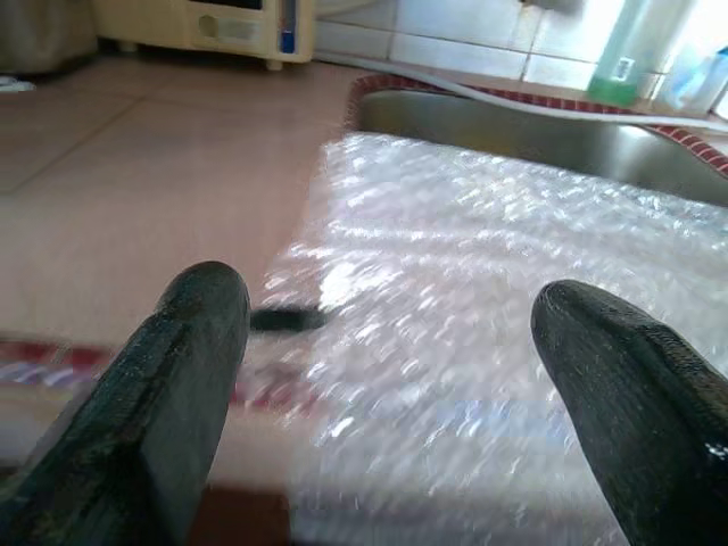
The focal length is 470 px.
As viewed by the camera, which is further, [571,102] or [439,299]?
[571,102]

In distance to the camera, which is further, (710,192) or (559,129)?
(559,129)

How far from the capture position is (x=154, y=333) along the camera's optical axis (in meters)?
0.071

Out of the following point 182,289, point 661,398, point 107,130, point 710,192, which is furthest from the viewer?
point 710,192

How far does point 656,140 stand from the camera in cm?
58.1

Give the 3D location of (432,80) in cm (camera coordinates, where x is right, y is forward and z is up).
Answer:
(8.6, 58.0, 24.4)

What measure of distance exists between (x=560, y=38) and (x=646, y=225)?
0.490 m

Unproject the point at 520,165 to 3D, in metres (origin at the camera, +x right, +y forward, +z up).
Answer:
(0.094, 0.276, 0.064)

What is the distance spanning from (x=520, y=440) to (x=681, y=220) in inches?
6.91

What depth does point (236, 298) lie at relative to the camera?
0.311ft

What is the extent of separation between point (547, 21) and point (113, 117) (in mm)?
557

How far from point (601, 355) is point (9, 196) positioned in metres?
0.328

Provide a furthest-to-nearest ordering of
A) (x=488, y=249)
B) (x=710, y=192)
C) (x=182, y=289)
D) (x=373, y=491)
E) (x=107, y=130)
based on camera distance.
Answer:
(x=710, y=192) → (x=107, y=130) → (x=488, y=249) → (x=373, y=491) → (x=182, y=289)

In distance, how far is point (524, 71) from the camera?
65.2 centimetres

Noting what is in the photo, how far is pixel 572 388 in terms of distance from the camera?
0.087m

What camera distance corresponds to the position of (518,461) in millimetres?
175

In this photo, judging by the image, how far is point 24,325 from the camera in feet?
0.655

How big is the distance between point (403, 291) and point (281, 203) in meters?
0.135

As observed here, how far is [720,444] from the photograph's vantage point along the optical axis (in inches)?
2.16

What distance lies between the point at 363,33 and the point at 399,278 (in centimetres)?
53.1

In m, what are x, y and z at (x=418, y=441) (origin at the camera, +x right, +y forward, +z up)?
(0.020, 0.175, -0.066)

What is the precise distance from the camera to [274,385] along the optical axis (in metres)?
0.185

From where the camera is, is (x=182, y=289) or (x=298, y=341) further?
(x=298, y=341)
